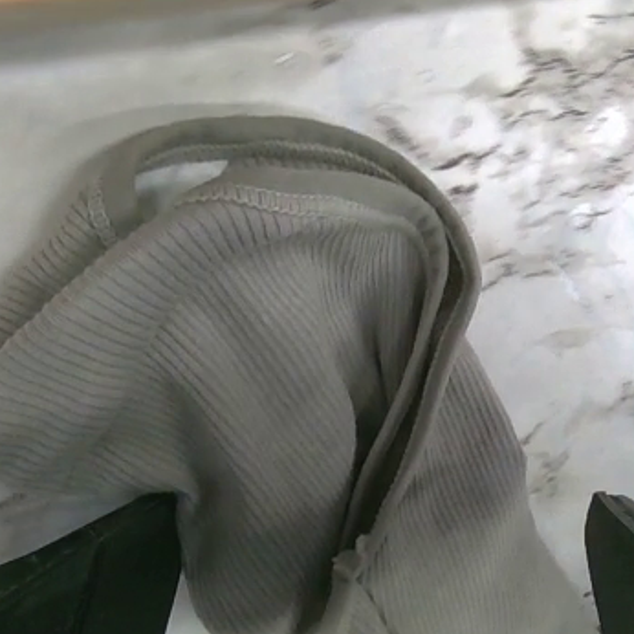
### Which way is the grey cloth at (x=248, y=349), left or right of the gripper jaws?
Left

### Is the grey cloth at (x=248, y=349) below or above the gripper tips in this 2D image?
Above

